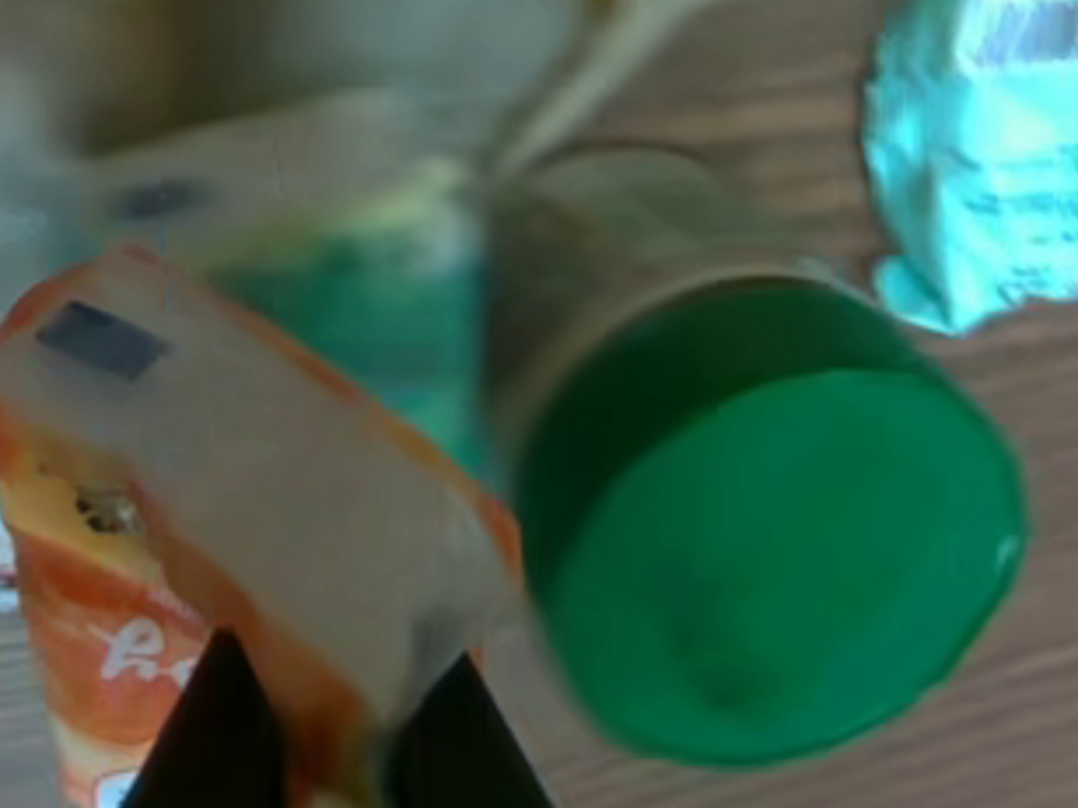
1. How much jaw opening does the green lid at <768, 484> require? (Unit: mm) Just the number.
61
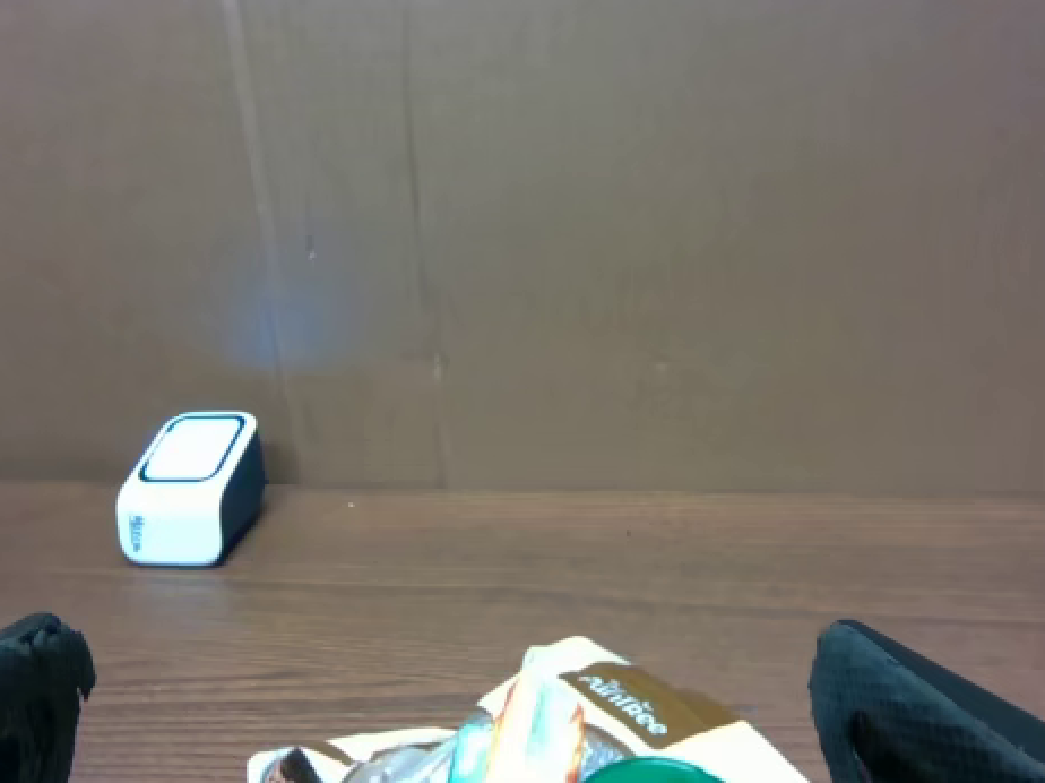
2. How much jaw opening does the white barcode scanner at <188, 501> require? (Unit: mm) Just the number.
115
